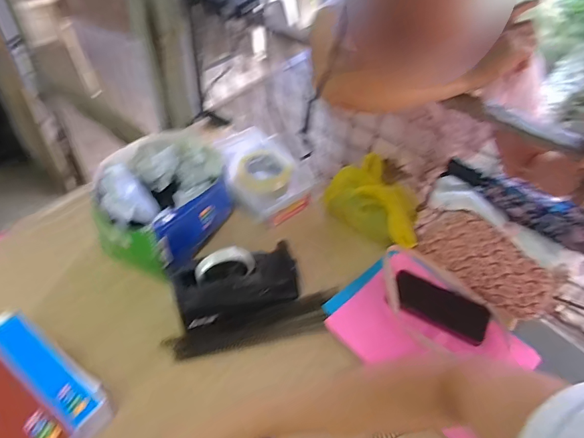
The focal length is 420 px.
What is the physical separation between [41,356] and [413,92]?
1.001 m

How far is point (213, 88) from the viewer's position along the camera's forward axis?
3.570ft

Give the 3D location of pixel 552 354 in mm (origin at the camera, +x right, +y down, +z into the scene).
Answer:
(539, 281, 860)

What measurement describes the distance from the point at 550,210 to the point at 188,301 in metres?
0.576

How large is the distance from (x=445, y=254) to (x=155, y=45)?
0.802 metres

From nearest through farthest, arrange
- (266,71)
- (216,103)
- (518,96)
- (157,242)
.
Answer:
(157,242) < (518,96) < (266,71) < (216,103)

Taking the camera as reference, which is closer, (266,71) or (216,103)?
(266,71)

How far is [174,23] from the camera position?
956mm

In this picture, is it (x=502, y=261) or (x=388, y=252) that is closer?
(x=502, y=261)

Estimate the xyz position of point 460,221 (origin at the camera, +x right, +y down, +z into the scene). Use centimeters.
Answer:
(28.2, 0.4, 69.5)

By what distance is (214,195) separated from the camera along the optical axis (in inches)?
30.43

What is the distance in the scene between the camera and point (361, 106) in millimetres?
1224

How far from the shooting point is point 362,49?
3.704 feet

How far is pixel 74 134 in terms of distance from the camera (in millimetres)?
2133

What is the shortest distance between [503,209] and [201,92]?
802 millimetres

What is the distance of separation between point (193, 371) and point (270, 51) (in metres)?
0.669

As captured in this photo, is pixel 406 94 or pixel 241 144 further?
pixel 406 94

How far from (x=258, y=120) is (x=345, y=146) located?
0.792ft

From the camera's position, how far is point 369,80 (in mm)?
1167

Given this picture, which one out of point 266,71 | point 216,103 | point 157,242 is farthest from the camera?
point 216,103

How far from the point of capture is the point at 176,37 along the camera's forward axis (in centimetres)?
98.6

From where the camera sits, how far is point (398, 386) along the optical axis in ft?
1.401

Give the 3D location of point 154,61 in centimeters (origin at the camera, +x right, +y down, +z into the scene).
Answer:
(-33.7, -38.6, 101.7)
